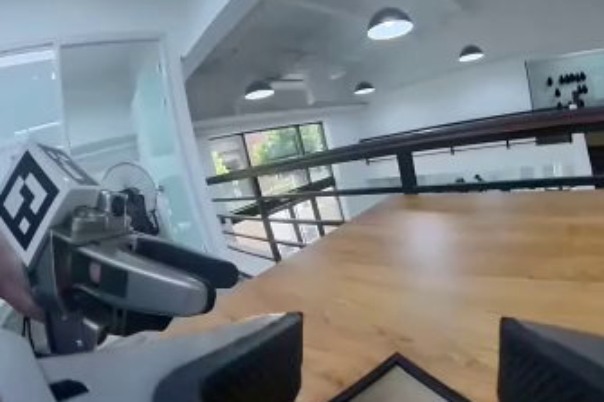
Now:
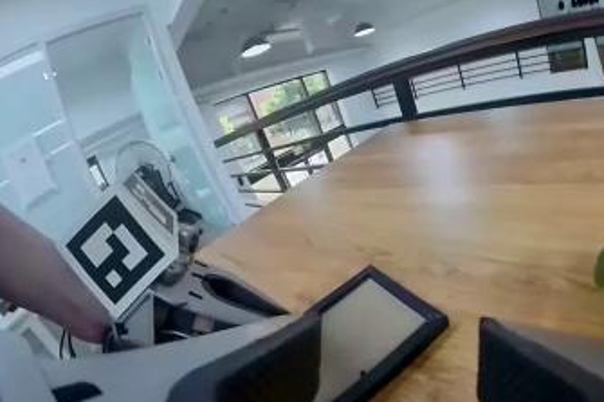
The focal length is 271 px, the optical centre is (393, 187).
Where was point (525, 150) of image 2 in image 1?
[526, 242]
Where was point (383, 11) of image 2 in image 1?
[384, 74]
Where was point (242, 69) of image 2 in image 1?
[242, 109]
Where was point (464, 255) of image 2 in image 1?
[480, 346]
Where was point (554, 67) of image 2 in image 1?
[540, 141]
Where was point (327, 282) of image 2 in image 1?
[354, 365]
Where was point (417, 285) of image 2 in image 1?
[441, 373]
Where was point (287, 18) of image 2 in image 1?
[293, 69]
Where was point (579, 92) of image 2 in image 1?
[570, 180]
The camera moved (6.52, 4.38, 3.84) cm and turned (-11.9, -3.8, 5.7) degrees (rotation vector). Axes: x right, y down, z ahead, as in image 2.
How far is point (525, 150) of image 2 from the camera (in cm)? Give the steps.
Same point in image 1: (526, 242)
Lens distortion: too large to triangulate
Depth ≈ 45.4 cm
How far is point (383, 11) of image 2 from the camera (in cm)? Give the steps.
Same point in image 1: (384, 74)
Lens distortion: too large to triangulate
Depth ≈ 534.4 cm
